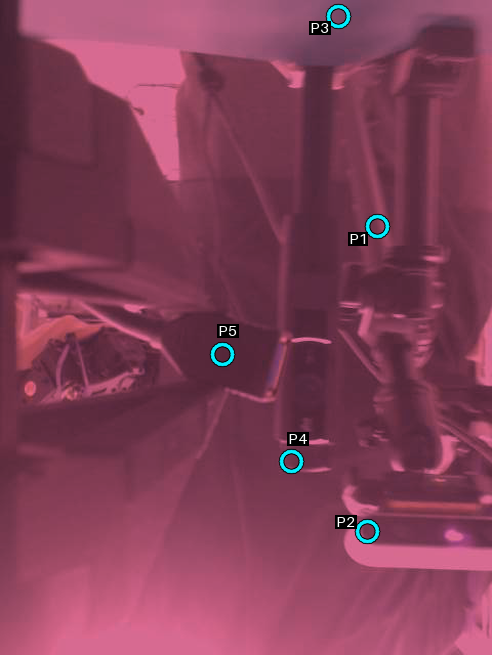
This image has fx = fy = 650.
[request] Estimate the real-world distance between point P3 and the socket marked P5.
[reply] approximately 289 mm
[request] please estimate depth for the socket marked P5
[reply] approximately 157 mm
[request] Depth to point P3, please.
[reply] approximately 374 mm
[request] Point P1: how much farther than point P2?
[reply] approximately 193 mm
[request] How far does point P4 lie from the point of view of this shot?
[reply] approximately 396 mm
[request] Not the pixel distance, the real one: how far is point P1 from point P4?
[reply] approximately 257 mm
